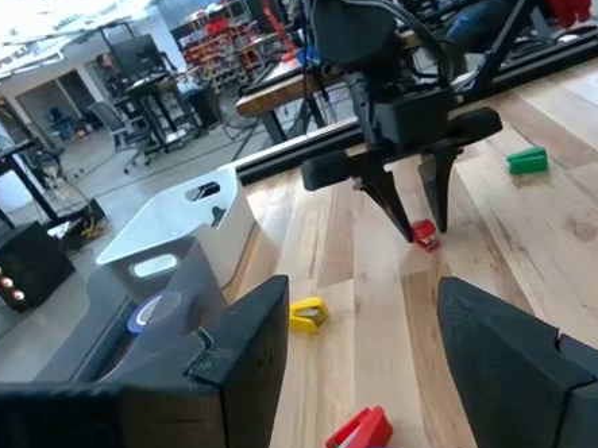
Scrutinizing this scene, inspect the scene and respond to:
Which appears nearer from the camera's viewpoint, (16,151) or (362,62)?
(362,62)

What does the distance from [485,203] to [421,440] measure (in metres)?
0.27

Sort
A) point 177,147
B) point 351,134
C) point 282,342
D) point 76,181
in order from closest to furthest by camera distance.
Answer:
point 282,342, point 351,134, point 76,181, point 177,147

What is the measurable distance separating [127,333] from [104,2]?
5.09 meters

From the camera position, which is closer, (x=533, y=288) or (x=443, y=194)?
(x=533, y=288)

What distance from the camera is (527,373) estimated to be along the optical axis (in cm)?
6.6

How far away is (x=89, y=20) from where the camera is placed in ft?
15.18

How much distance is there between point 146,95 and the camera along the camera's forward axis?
498.1cm

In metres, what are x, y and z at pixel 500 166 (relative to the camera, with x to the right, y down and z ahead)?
(0.231, -0.066, 0.485)

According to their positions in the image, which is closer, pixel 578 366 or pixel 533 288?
pixel 578 366

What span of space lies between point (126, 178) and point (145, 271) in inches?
187.84

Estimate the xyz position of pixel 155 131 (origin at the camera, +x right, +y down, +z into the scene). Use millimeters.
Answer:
(-1598, -1040, 5052)

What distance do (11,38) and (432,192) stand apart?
5.25 m

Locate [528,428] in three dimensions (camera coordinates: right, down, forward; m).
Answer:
(0.036, 0.032, 0.066)

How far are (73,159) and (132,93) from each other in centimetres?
95.9

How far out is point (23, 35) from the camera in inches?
175.94

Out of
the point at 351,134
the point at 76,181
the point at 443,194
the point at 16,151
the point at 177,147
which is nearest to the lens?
the point at 443,194

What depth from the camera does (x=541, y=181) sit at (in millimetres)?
426

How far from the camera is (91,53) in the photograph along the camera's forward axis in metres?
4.74

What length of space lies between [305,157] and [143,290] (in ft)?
1.24

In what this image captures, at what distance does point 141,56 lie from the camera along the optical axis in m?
4.85

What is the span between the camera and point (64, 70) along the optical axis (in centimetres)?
472.2

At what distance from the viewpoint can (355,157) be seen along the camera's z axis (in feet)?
1.32
